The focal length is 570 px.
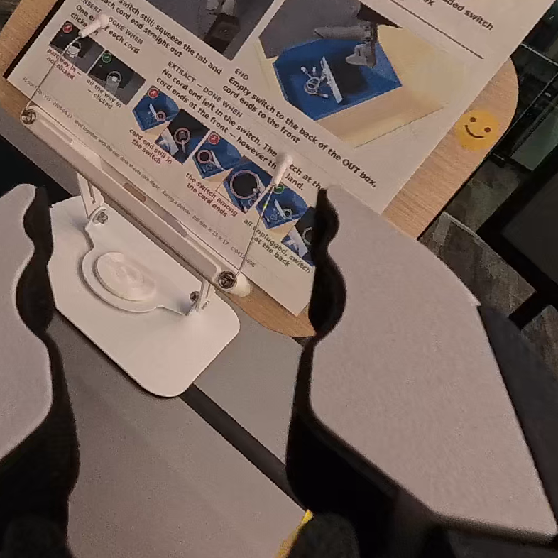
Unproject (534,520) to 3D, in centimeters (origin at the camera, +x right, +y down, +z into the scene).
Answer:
(2.6, 2.5, 7.0)

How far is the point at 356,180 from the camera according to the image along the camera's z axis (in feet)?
1.260

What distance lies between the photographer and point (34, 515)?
7.3 centimetres

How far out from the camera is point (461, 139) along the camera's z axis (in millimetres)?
375

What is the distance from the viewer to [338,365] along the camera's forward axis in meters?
0.084

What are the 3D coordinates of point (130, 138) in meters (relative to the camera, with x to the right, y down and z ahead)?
(-0.108, -0.103, 0.394)

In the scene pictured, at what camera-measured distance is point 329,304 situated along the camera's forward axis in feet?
0.331

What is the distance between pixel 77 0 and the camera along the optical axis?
0.395 metres

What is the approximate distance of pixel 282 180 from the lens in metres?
0.388

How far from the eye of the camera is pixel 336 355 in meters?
0.086

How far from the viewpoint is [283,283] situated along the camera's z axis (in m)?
0.389
